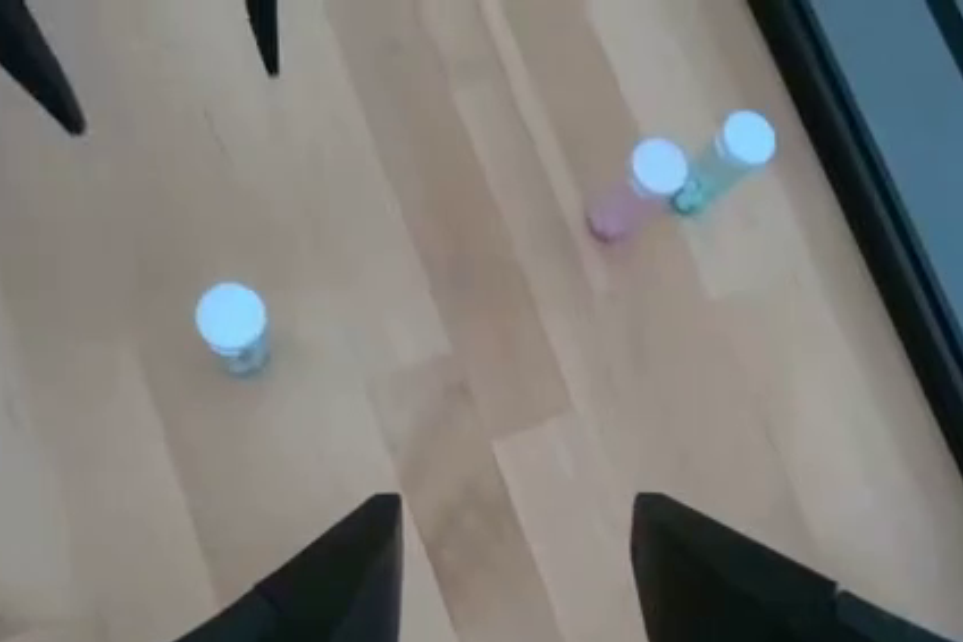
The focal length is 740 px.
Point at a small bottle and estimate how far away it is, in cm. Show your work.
Pixel: (632, 203)
Edge pixels: (605, 238), (675, 146)
Span in pixels = √((675 − 605)² + (238 − 146)²) = 116 px
True span ≈ 5.8 cm
Depth = focal length × true span ÷ span in pixels = 740 × 5.8 ÷ 116 = 37.0 cm
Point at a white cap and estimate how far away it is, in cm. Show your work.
Pixel: (228, 307)
Edge pixels: (206, 293), (254, 341)
Span in pixels = √((254 − 206)² + (341 − 293)²) = 68 px
True span ≈ 2.7 cm
Depth = focal length × true span ÷ span in pixels = 740 × 2.7 ÷ 68 = 29.4 cm
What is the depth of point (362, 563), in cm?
8.3
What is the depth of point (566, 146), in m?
0.393
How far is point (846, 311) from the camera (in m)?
0.406
